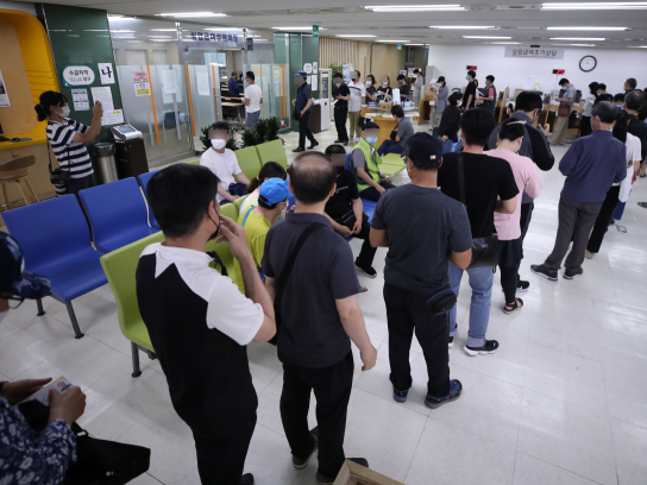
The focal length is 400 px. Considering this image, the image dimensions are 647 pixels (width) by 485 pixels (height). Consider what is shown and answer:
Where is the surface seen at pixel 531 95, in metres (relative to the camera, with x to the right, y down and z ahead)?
(1.92, -1.36, 3.71)

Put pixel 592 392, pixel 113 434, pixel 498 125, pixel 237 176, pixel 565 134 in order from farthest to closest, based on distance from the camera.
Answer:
1. pixel 565 134
2. pixel 237 176
3. pixel 498 125
4. pixel 592 392
5. pixel 113 434

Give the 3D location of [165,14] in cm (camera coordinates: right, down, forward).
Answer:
(-290, -418, 717)

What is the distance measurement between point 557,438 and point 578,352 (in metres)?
1.00

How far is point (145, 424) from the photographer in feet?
7.83

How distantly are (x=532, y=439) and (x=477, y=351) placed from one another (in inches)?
30.4

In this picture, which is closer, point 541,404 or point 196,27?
point 541,404

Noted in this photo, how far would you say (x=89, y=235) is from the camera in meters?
3.50

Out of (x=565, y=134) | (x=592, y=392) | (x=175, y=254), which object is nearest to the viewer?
(x=175, y=254)

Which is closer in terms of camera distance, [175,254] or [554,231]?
[175,254]

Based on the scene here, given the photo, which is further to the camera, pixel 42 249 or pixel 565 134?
pixel 565 134

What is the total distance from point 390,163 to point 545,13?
2971 millimetres

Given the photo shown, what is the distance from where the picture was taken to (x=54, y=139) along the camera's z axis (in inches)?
160

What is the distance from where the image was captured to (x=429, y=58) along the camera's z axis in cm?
1742

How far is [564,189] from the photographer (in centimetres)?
387

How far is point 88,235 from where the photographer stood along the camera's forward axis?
11.4ft

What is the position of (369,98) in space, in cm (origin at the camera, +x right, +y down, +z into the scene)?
(135, -430, 1179)

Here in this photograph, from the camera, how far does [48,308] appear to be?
140 inches

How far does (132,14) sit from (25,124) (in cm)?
263

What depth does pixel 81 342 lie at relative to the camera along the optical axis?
10.2 ft

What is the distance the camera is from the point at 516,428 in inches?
96.5

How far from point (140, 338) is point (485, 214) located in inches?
90.4

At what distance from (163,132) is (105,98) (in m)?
1.84
